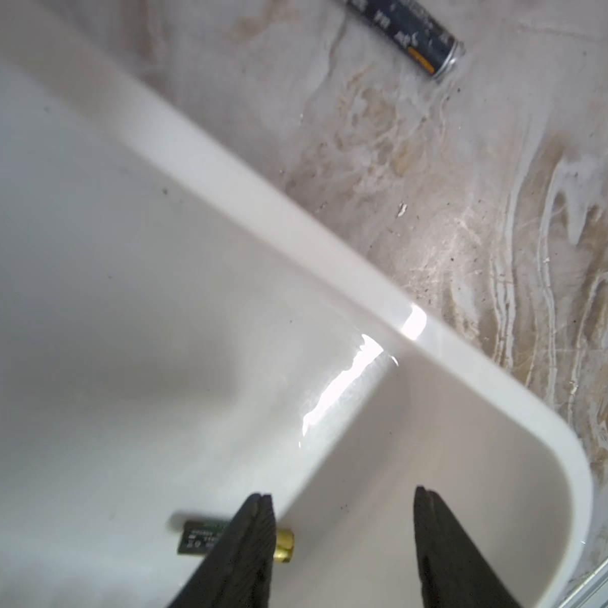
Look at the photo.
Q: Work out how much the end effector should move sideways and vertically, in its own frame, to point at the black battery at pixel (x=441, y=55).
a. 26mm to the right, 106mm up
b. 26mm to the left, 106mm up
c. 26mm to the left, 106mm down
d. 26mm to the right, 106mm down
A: a. 26mm to the right, 106mm up
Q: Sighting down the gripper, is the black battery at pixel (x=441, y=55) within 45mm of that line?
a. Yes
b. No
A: b. No
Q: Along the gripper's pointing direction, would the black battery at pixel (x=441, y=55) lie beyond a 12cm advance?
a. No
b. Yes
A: a. No
